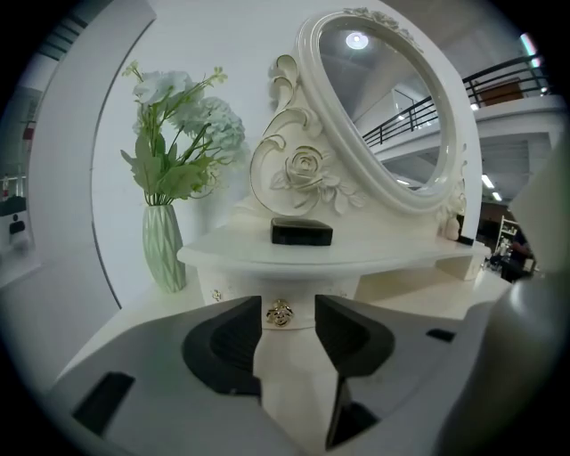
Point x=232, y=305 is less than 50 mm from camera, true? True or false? false
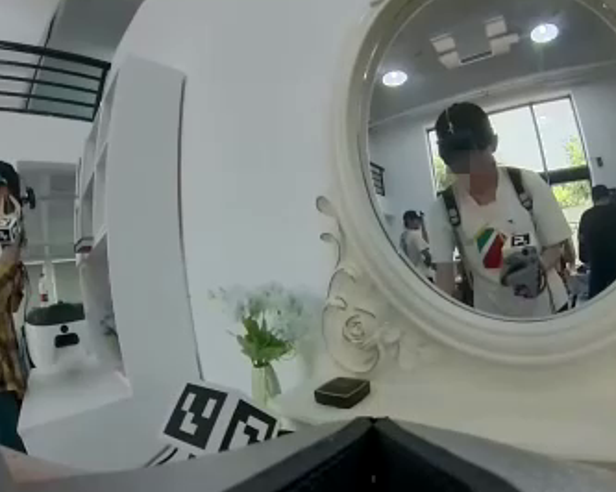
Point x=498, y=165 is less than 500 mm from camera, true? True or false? true
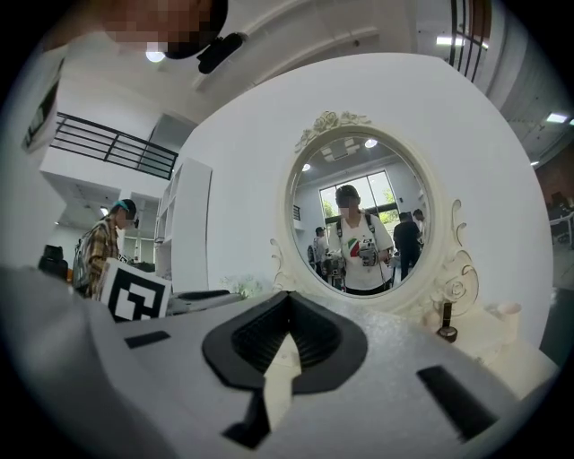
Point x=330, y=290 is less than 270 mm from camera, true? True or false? false
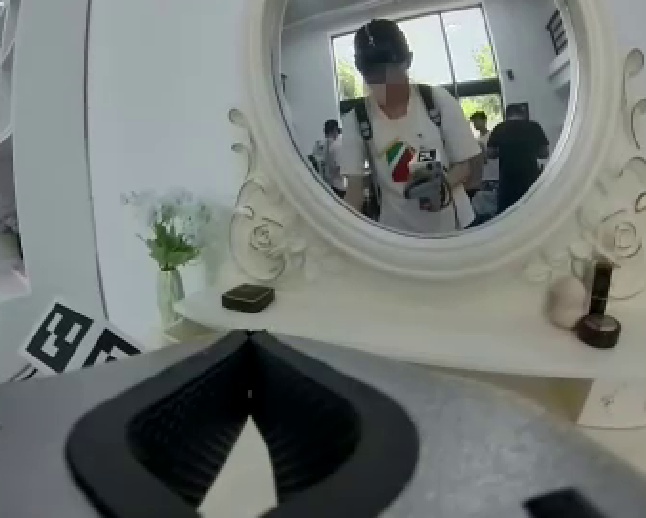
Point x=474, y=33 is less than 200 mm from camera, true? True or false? false
